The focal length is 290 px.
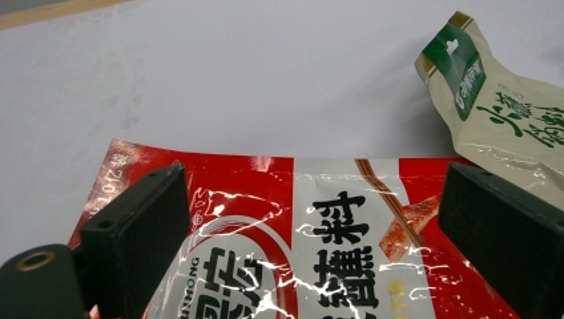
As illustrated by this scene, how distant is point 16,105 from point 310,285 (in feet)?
0.811

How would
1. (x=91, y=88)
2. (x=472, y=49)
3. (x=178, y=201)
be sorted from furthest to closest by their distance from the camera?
(x=91, y=88) > (x=472, y=49) > (x=178, y=201)

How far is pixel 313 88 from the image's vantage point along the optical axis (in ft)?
0.713

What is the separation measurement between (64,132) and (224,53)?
0.132 m

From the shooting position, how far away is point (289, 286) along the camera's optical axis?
5.12 inches

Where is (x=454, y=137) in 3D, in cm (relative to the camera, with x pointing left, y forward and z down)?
(-9.1, 15.2, -1.2)

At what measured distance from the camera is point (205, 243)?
14.1 cm

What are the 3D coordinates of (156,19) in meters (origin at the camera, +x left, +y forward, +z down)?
(0.124, 0.281, -0.138)

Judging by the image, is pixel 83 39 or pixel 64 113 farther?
pixel 83 39

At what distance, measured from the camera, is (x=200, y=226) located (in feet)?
0.477

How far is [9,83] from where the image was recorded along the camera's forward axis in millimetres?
230

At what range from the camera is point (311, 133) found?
0.628 feet

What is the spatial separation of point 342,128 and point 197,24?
0.594ft

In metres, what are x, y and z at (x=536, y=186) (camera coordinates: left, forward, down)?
(-0.128, 0.144, 0.014)

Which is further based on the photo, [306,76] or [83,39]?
[83,39]

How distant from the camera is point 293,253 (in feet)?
0.455

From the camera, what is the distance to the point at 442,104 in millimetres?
148

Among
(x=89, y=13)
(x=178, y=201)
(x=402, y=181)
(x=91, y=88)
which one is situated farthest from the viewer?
(x=89, y=13)

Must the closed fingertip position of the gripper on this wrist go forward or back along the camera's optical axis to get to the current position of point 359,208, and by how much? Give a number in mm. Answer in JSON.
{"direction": "forward", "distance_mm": 32}

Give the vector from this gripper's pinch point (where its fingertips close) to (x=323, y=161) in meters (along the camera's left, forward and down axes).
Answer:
(-0.014, 0.053, -0.006)

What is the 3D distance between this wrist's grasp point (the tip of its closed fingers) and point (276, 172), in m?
0.052

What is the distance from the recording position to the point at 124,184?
0.150m

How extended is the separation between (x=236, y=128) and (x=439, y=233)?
5.27 inches

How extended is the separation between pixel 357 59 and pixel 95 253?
0.227 metres

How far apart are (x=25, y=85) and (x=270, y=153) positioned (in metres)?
0.208

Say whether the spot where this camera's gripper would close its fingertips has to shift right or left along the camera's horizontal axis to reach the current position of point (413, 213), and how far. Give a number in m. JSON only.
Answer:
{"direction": "right", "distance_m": 0.052}

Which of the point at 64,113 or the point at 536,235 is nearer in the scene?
the point at 536,235
